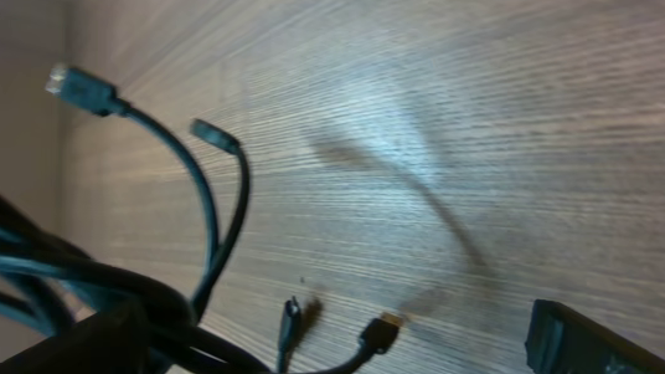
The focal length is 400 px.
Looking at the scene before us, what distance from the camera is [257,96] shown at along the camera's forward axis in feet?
1.037

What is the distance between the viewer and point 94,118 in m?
0.636

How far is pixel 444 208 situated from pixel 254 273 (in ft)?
0.569

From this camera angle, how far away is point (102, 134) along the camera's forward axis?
1.990 feet

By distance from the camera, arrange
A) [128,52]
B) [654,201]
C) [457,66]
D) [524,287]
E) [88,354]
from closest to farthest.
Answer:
[88,354] < [654,201] < [524,287] < [457,66] < [128,52]

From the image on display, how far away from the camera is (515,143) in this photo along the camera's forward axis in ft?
0.567

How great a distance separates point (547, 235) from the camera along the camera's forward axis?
164mm

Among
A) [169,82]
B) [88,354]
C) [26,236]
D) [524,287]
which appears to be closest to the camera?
[88,354]

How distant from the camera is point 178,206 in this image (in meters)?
0.413

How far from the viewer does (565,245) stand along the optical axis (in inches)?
6.25

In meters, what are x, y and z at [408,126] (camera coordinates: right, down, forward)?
(0.041, -0.033, 0.213)

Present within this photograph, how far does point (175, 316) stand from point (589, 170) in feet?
0.510

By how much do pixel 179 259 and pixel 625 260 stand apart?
376 mm

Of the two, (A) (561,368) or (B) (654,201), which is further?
(B) (654,201)

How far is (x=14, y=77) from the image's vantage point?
2.477 ft

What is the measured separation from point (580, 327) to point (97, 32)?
0.761 m

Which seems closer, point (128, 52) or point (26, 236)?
point (26, 236)

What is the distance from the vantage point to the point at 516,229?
17.2 cm

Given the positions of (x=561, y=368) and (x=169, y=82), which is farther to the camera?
(x=169, y=82)

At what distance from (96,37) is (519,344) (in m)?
0.733

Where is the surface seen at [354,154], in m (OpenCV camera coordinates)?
(0.013, -0.020, 0.242)

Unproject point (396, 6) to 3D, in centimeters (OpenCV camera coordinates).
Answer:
(3.6, -10.1, 21.9)

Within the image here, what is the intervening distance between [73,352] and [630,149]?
0.175m
